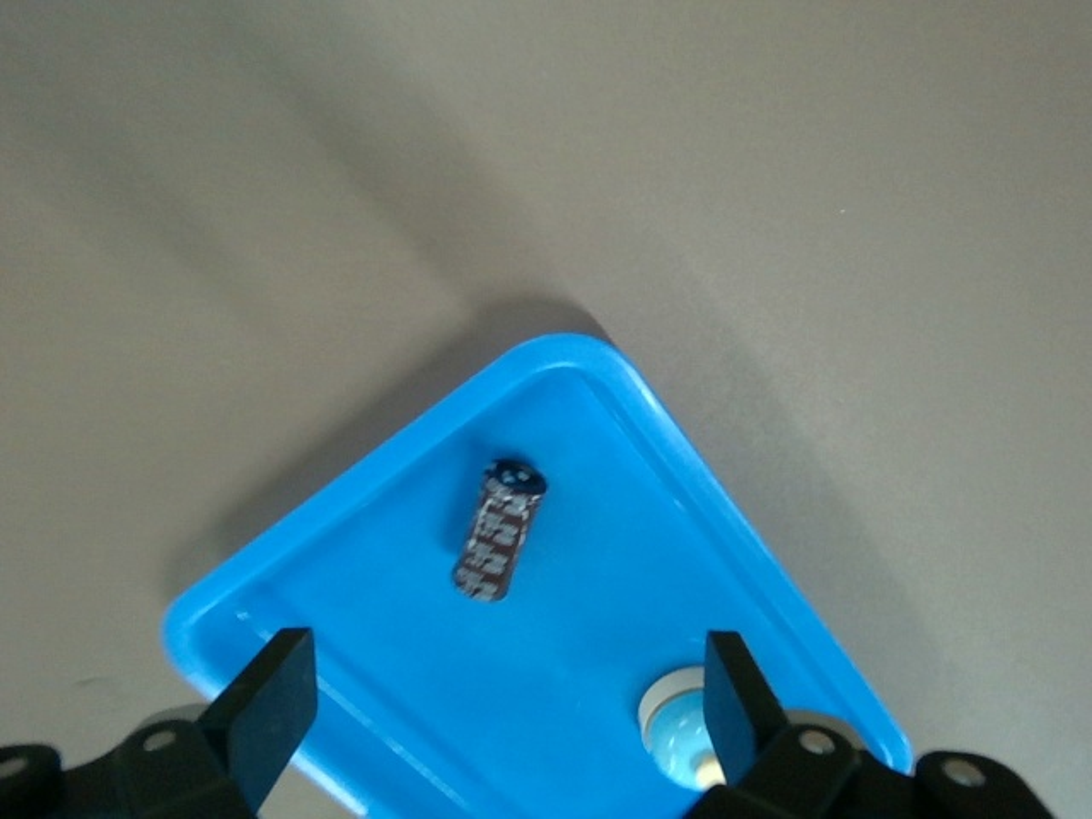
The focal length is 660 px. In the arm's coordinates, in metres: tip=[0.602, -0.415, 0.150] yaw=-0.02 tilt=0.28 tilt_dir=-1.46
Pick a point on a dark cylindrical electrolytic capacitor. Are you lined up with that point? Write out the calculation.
Dark cylindrical electrolytic capacitor: at (514, 487)
Where the gripper would land: (514, 436)
Error right in the image ≈ -0.001 m
Error up in the image ≈ -0.013 m
Image right, in the arm's axes = (cos(yaw), sin(yaw)) = (cos(-0.02), sin(-0.02)) = (1.000, -0.020)
Image up, in the arm's axes = (-sin(yaw), cos(yaw)) = (0.020, 1.000)
Move = error right * image right + error up * image up = -0.001 * (1.000, -0.020) + (-0.013) * (0.020, 1.000) = (-0.001, -0.013) m
New position = tip + move = (0.602, -0.415) + (-0.001, -0.013) = (0.601, -0.428) m
Distance to move = sqrt((-0.001)^2 + (-0.013)^2) = 0.013 m
Lined up (within 0.02 m)? 0.013 < 0.02, so yes
